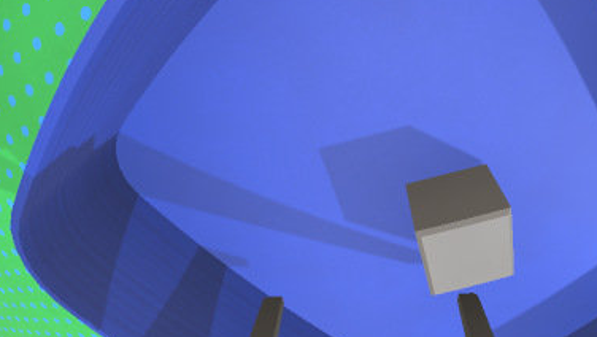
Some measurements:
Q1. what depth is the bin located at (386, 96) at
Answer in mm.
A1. 95 millimetres

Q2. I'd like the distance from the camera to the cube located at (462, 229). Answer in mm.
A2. 83 millimetres

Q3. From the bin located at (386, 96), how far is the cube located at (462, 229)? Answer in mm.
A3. 39 millimetres

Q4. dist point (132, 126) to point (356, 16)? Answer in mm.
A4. 73 millimetres

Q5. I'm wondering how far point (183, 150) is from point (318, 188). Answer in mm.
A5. 42 millimetres

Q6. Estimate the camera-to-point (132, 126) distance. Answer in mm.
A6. 110 millimetres

